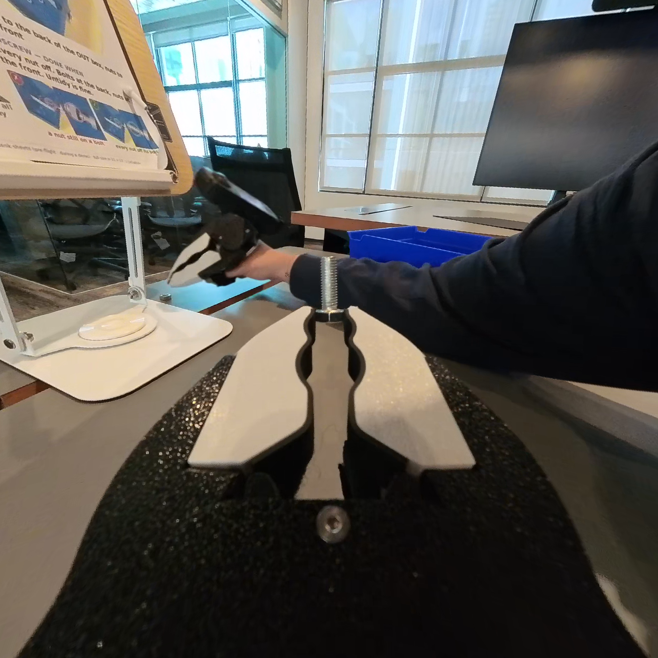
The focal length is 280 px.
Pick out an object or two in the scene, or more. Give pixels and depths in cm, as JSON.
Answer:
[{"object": "bolt", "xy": [330, 281], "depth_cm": 12.9}]

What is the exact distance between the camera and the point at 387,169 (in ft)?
12.462

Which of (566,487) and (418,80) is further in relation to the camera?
(418,80)

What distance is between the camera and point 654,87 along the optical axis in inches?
68.96

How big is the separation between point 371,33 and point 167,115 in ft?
14.493

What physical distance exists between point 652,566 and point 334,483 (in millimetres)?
172

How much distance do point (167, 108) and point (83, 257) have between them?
108.46 inches

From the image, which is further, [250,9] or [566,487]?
[250,9]

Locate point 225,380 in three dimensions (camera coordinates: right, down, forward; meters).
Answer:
(-0.032, 0.016, 0.085)

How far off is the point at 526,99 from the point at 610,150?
2.213 feet

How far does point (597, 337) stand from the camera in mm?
201

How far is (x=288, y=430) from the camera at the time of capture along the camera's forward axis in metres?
0.070

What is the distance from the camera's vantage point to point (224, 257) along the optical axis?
389 millimetres

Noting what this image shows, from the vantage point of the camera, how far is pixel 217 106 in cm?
425.3

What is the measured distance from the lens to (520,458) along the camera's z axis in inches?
2.53

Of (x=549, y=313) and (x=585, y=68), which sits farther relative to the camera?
(x=585, y=68)

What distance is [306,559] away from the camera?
0.149 ft

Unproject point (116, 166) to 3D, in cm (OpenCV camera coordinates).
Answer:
(-21.0, -16.0, 27.7)
